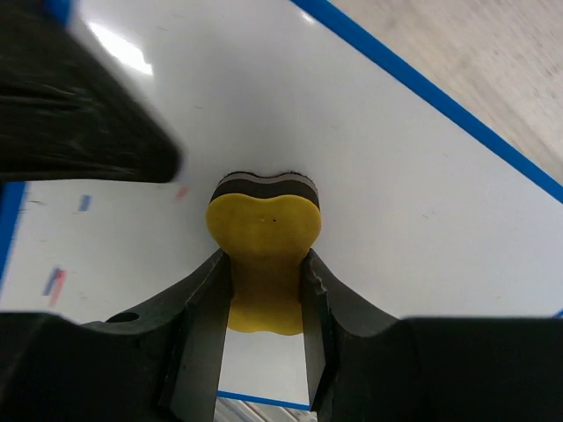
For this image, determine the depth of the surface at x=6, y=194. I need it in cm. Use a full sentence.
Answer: From the lens, the surface at x=6, y=194 is about 11.8 cm away.
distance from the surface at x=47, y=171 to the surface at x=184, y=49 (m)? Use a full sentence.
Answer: The segment joining the surface at x=47, y=171 and the surface at x=184, y=49 has a length of 0.057 m.
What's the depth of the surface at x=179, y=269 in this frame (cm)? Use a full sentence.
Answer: In this image, the depth of the surface at x=179, y=269 is roughly 15.8 cm.
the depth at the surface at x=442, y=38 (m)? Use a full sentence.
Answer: The z-distance from the camera to the surface at x=442, y=38 is 0.184 m.
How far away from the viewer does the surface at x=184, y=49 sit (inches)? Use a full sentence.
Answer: In this image, the depth of the surface at x=184, y=49 is roughly 4.0 in.
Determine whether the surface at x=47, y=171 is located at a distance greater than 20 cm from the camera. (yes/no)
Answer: no
